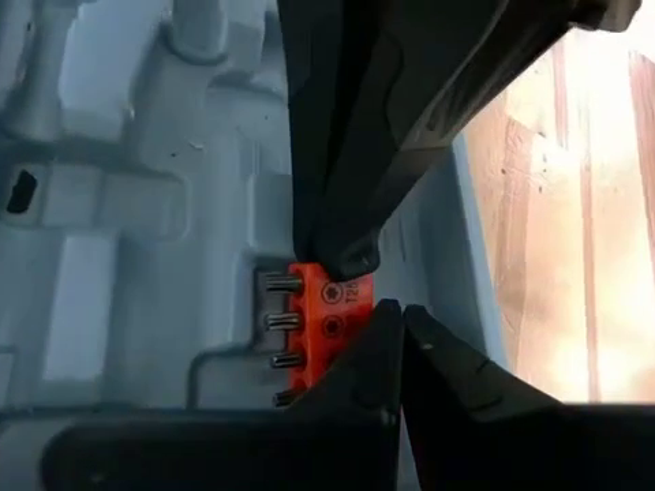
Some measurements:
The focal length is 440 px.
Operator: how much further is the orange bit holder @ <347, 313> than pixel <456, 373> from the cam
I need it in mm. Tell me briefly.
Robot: Looks like 31 mm.
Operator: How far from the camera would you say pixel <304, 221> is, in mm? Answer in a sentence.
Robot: Pixel <304, 221> sits about 99 mm away.
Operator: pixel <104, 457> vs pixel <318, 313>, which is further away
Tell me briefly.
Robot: Looks like pixel <318, 313>.
